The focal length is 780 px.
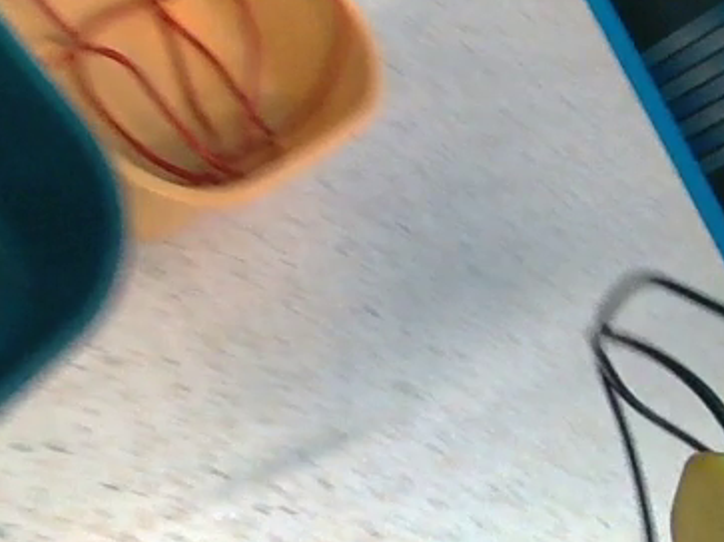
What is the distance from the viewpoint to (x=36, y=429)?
25.3 cm

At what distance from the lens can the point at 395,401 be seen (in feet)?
1.184

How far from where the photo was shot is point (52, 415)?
0.258 m

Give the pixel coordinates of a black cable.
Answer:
(673, 429)

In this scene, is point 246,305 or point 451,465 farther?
point 451,465

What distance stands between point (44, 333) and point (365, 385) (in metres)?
0.164

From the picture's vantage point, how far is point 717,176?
70.1 centimetres

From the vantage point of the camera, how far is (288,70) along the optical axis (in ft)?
1.203

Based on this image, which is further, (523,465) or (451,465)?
(523,465)

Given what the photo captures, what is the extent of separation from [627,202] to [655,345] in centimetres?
11.2

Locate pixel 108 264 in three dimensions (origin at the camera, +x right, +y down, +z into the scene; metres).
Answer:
(-0.072, -0.002, 0.216)

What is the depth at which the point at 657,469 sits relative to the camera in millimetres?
470

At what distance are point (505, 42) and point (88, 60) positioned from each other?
0.335m

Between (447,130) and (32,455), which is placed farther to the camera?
(447,130)

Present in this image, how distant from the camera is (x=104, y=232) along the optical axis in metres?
0.222

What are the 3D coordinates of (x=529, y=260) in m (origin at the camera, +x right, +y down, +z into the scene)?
(0.099, -0.007, 0.471)

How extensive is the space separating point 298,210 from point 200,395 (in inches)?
4.23

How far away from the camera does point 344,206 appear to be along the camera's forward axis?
387 mm
